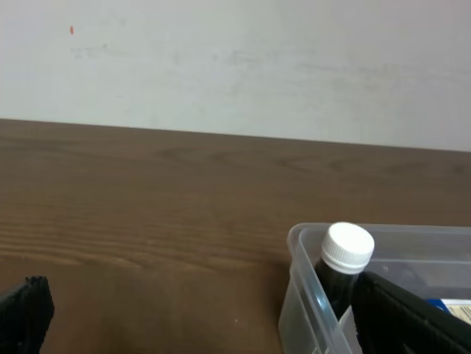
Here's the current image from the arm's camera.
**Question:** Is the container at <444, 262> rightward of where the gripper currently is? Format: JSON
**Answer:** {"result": true}

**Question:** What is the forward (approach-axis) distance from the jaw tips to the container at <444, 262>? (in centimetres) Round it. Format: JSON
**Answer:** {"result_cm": 14}

